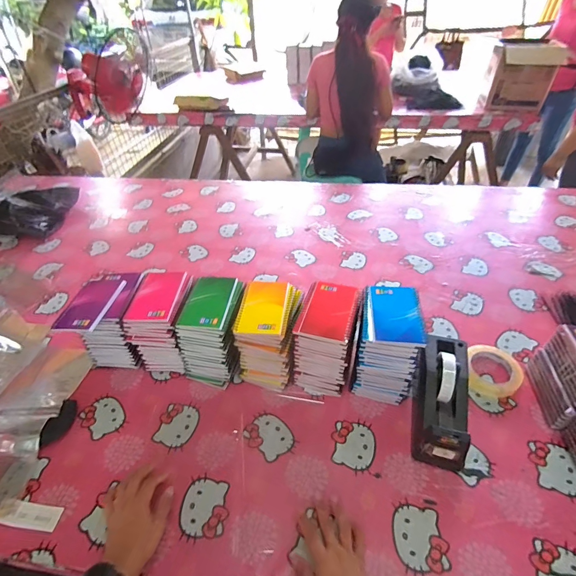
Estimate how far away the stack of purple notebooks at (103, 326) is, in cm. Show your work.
Edges: (106, 274), (106, 368)
Actual span ≈ 19.4 cm
Span in pixels = 368 − 274 = 94 px
Focal length ≈ 340 px
Depth = focal length × actual span ÷ span in pixels = 340 × 19.4 ÷ 94 = 70.2 cm
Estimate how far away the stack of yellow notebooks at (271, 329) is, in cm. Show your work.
Edges: (273, 281), (255, 385)
Actual span ≈ 20.7 cm
Span in pixels = √((273 − 255)² + (385 − 281)²) = 106 px
Depth = focal length × actual span ÷ span in pixels = 340 × 20.7 ÷ 106 = 66.4 cm
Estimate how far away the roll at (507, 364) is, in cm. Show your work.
Edges: (468, 373), (524, 373)
Actual span ≈ 10.8 cm
Span in pixels = 524 − 468 = 56 px
Depth = focal length × actual span ÷ span in pixels = 340 × 10.8 ÷ 56 = 65.6 cm
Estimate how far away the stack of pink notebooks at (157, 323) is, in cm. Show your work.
Edges: (159, 272), (151, 371)
Actual span ≈ 20.6 cm
Span in pixels = √((159 − 151)² + (371 − 272)²) = 99 px
Depth = focal length × actual span ÷ span in pixels = 340 × 20.6 ÷ 99 = 70.7 cm
